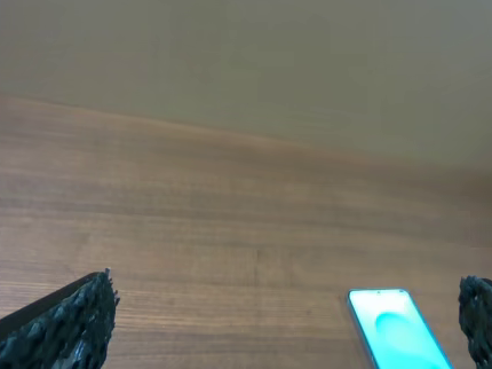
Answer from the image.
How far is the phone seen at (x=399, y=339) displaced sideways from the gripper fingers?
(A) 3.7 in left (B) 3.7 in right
B

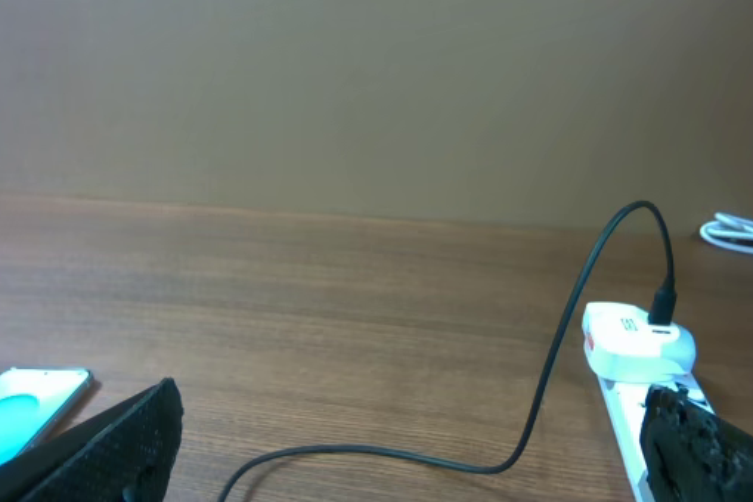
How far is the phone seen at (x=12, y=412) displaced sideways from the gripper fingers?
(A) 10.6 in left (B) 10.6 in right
A

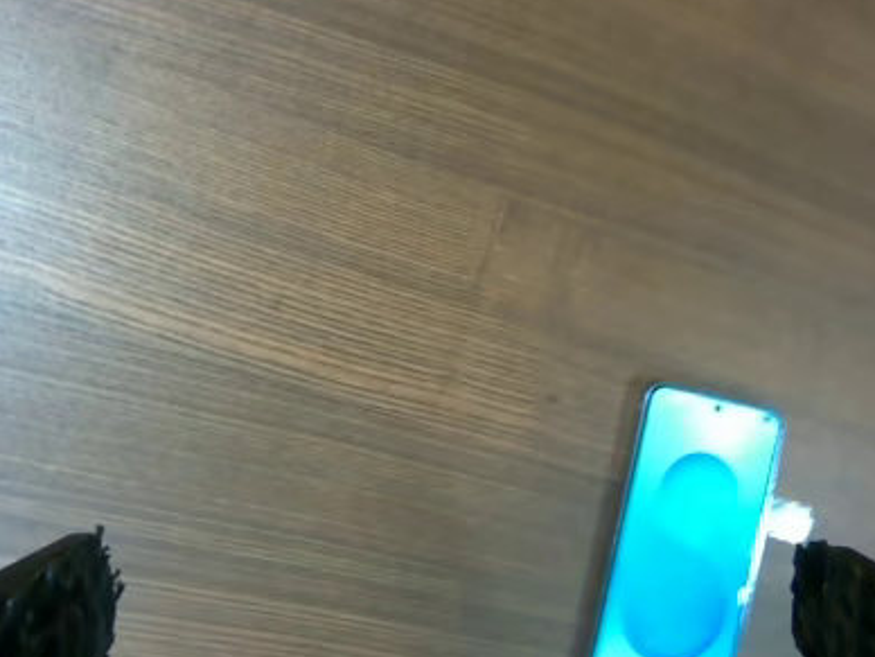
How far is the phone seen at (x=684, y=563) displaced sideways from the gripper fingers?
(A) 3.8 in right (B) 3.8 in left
A

